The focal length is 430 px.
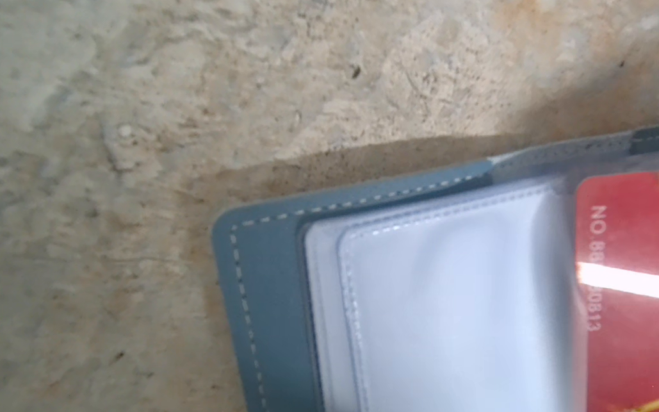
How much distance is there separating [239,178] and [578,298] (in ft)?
0.25

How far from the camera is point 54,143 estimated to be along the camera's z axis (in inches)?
2.99

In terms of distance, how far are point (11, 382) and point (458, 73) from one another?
0.331 ft

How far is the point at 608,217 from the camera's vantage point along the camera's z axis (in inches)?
3.31

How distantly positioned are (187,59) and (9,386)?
6.1cm

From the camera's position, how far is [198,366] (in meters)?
0.09

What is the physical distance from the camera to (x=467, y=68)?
0.09m

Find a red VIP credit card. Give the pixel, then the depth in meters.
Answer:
(643, 357), 0.087 meters

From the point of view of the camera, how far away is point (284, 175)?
0.283 ft

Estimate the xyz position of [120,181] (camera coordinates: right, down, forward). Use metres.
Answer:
(-0.036, -0.004, 0.079)

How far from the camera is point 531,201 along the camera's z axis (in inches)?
3.60

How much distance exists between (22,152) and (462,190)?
0.259 ft

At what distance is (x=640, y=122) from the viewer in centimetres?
11.0

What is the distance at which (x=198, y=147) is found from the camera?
8.2 cm

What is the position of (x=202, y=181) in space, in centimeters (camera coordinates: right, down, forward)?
(-2.3, -0.4, 8.2)
